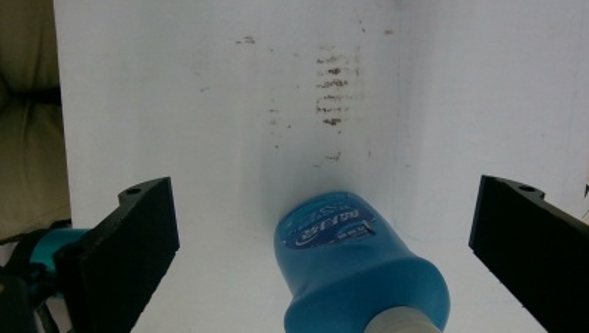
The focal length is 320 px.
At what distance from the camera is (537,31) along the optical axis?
31.0cm

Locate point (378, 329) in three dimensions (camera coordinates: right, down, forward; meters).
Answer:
(0.034, 0.065, 0.129)

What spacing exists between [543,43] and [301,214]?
283 mm

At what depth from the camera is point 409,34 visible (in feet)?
0.98

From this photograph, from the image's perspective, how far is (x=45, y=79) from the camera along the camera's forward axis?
17.19 inches

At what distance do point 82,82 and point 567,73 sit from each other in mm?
452

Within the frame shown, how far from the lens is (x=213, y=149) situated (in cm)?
29.6

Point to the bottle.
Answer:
(353, 275)

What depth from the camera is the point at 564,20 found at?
0.31 meters

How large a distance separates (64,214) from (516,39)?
0.56 metres

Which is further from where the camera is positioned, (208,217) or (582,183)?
(582,183)

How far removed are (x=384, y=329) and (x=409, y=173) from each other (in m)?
0.21

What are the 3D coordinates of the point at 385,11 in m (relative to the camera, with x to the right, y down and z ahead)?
(0.083, -0.141, 0.294)

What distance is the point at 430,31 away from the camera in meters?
0.30

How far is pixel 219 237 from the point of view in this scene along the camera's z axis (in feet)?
1.01

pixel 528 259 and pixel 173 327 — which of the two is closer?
pixel 528 259

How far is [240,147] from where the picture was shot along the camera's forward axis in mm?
298

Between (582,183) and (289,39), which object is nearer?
(289,39)
